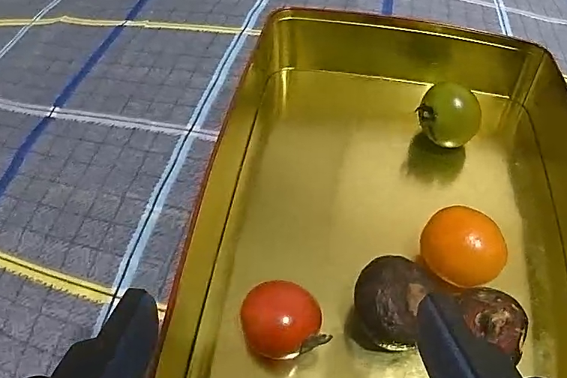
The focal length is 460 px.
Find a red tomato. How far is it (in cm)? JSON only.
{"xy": [280, 315], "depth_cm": 16.5}
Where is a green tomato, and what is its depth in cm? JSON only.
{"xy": [451, 115], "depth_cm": 23.4}
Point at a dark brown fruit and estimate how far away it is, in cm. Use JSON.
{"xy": [493, 315], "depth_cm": 16.3}
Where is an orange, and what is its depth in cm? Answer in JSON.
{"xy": [463, 247], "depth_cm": 18.1}
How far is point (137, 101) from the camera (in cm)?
28.5
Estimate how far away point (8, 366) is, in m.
0.172
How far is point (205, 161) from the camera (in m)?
0.252
